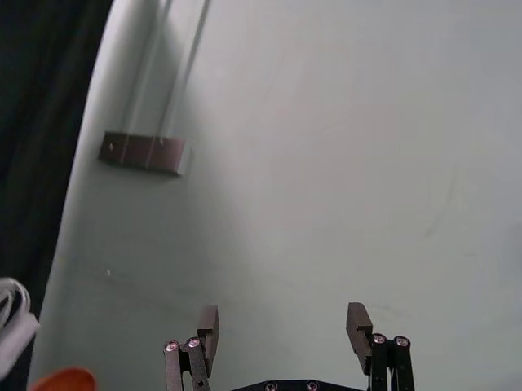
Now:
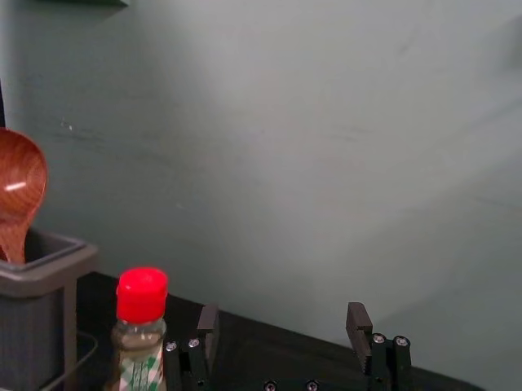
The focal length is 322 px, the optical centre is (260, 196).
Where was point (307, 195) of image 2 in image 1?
[337, 371]
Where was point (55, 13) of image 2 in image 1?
[121, 176]
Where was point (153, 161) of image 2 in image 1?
[182, 315]
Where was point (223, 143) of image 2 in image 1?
[253, 305]
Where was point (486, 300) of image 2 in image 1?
out of view
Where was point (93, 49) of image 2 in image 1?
[146, 206]
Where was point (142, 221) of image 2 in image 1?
[160, 379]
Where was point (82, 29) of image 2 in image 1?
[140, 190]
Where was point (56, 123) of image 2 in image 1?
[98, 267]
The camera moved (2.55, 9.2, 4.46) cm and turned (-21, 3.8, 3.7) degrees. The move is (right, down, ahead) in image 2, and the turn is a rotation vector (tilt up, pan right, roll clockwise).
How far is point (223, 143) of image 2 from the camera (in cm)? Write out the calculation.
Same point in image 1: (253, 305)
Lens distortion: small
Without the rotation = (253, 305) rotated by (21, -3.8, -3.7) degrees = (235, 184)
Disparity in y = 184 − 143 = 41 px
Pixels from centre = 184 − 196 = -12 px
Depth = (focal length × move down − pixels from centre × move ahead) / disparity = (322 × 9.2 − (-12) × 4.46) / 41 = (2962.4 − (-53.52)) / 41 = 3015.92 / 41 = 73.6 cm
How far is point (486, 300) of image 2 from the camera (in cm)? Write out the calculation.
Same point in image 1: out of view, so can't triangulate
Depth by eye ≈ 65.8 cm
